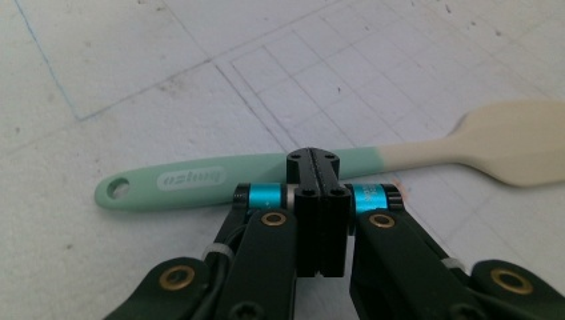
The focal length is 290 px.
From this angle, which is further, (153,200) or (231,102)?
(231,102)

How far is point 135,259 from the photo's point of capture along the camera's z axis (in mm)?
99

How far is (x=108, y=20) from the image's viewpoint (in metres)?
0.150

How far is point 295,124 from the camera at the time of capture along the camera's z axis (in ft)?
0.416

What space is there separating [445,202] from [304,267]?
70 mm

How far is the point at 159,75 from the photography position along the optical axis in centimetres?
13.5

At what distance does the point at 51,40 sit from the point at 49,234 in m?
0.099

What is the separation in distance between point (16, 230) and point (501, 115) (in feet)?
0.671

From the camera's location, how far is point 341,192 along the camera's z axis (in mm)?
77

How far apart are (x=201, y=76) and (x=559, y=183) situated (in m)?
0.162

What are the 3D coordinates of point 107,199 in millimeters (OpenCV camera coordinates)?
(-64, 14, 104)

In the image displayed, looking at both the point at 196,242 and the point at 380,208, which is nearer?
the point at 380,208

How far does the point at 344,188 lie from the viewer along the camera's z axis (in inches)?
3.03

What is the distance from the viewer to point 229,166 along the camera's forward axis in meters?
0.097

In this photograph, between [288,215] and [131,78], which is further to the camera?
[131,78]

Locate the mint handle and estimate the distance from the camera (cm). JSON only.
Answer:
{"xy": [193, 179], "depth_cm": 10.3}

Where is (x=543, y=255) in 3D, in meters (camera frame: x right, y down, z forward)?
(0.097, 0.035, 0.107)

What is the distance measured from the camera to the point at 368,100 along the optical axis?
0.443 feet
